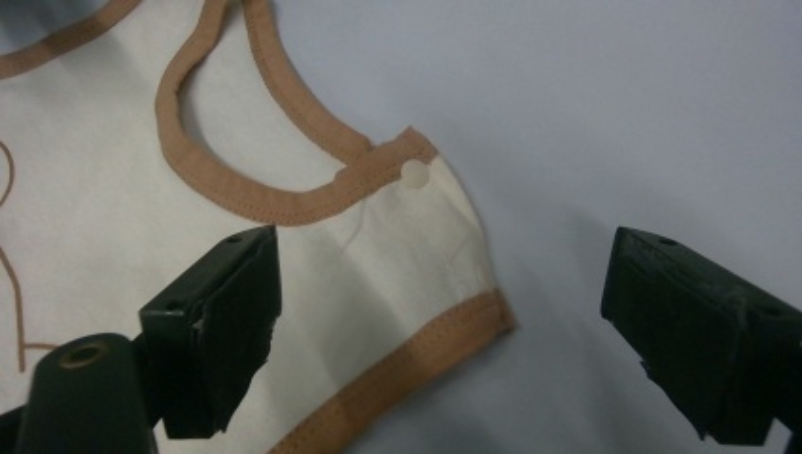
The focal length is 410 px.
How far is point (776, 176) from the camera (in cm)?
12.3
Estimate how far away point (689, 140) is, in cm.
13.0
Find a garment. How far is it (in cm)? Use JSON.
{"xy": [396, 307], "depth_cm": 11.5}
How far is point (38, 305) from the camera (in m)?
0.12
